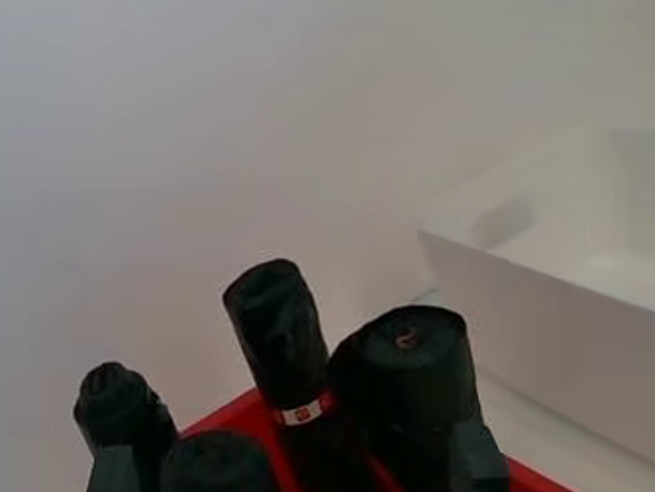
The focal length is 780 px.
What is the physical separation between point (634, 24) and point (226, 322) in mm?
498

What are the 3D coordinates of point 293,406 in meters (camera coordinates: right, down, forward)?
(-0.019, 0.086, 0.418)

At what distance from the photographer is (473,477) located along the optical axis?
0.551 feet

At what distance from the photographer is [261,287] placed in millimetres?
406

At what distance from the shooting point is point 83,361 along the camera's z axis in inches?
20.33

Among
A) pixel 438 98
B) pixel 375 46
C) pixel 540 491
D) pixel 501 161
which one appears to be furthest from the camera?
pixel 501 161

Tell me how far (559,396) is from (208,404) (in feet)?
0.822

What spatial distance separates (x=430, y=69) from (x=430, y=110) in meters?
0.034

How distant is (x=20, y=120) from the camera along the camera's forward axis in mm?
459

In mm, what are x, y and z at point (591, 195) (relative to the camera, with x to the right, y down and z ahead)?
(207, -41, 627)

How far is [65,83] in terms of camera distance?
0.470 metres

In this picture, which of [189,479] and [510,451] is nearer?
[189,479]

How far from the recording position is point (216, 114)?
0.533 meters

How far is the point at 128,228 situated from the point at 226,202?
75 mm

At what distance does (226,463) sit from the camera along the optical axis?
0.920 ft

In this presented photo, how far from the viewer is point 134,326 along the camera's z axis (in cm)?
53.3

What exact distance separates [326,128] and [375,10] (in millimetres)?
99

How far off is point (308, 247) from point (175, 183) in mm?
126

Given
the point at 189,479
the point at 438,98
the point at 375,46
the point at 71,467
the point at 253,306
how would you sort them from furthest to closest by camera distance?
the point at 438,98 > the point at 375,46 > the point at 71,467 > the point at 253,306 > the point at 189,479

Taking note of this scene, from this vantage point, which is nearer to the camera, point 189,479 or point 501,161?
point 189,479

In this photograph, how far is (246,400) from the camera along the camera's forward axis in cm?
48.6

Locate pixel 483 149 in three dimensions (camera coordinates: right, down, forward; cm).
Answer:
(13.5, -8.4, 68.6)

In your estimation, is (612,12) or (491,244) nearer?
(491,244)
